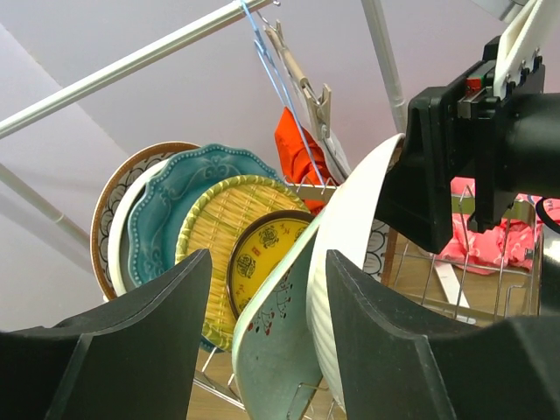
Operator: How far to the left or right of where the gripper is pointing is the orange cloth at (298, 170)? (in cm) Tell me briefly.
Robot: It comes to 3.3 cm to the right.
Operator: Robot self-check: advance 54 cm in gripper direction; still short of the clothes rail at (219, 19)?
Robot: No.
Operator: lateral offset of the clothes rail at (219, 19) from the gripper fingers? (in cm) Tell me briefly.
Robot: Estimate: 6.6 cm to the left.
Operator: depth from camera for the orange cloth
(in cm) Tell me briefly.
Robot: Close to 54.1 cm.
